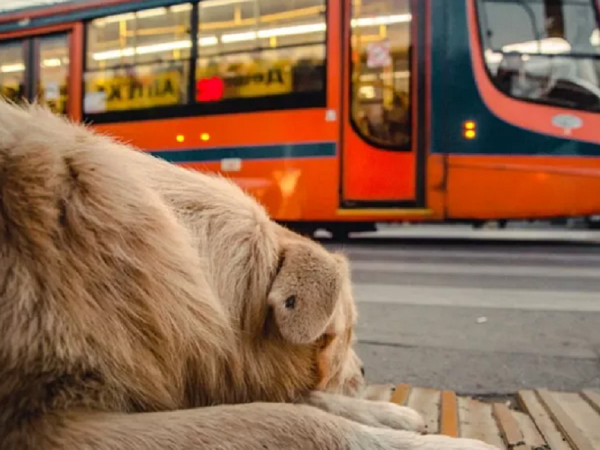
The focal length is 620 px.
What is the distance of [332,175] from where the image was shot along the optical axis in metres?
7.87

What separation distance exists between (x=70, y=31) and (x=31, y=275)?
8.34 meters

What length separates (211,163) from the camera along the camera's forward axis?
829cm

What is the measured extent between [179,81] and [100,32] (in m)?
1.39

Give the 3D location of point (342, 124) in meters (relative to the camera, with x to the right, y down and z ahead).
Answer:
(0.53, -1.27, 7.81)

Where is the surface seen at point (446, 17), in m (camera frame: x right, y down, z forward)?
(1.80, -2.54, 7.60)

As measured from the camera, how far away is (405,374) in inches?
111

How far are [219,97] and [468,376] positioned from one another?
6.08m

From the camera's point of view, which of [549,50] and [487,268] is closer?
[487,268]

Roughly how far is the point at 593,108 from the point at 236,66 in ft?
14.5

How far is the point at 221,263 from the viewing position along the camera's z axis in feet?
5.08

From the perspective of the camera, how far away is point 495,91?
7.56m

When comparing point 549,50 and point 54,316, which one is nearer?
point 54,316

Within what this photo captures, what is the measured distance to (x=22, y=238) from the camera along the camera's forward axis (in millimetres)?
1225

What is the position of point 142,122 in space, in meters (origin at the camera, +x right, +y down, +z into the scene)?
(-2.15, -1.40, 8.42)

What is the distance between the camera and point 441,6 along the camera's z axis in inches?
300

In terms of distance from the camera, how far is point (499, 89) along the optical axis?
24.8 ft

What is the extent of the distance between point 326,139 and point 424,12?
197 centimetres

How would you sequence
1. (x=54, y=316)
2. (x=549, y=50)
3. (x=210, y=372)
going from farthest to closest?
(x=549, y=50), (x=210, y=372), (x=54, y=316)

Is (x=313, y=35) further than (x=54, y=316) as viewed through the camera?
Yes

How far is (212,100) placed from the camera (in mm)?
8099

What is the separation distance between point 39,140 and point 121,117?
751 cm

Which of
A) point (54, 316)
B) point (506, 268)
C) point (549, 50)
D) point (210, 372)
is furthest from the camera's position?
point (549, 50)
